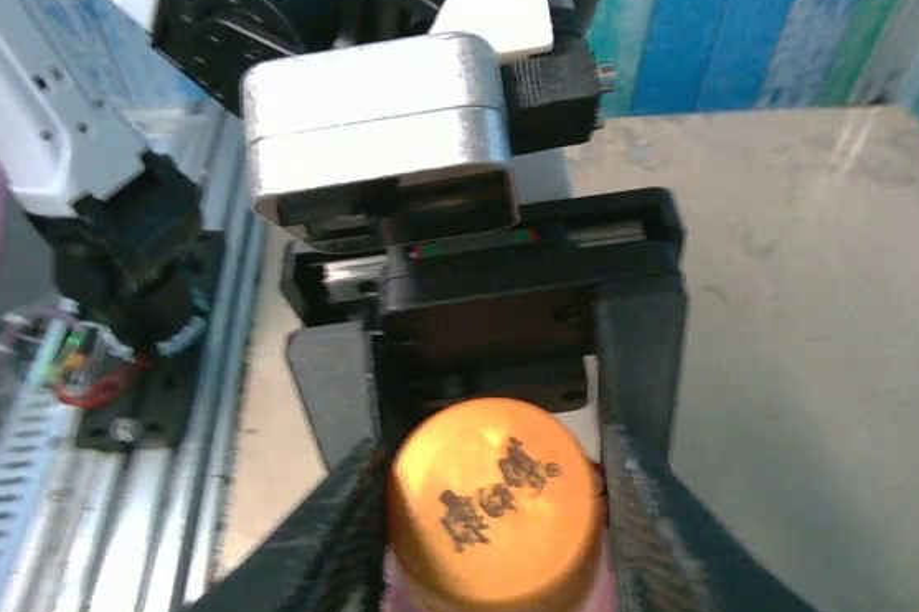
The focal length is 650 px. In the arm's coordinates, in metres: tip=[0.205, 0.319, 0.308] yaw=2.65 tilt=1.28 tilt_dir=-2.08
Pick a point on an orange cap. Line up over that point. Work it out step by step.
Orange cap: pixel (497, 517)
Spot straight below the gripper: (498, 468)
Offset right in the image ~ 0.000 m
Offset up in the image ~ -0.009 m
Image right, in the arm's axes = (cos(yaw), sin(yaw)) = (cos(2.65), sin(2.65)) = (-0.882, 0.472)
Image up, in the arm's axes = (-sin(yaw), cos(yaw)) = (-0.472, -0.882)
Move = offset right * image right + offset up * image up = 0.000 * (-0.882, 0.472) + (-0.009) * (-0.472, -0.882) = (0.004, 0.008) m
New position = tip + move = (0.205, 0.319) + (0.004, 0.008) = (0.209, 0.327) m
Length of the move = sqrt(0.004**2 + 0.008**2) = 0.009 m
Lined up already (within 0.02 m)? 0.009 < 0.02, so yes
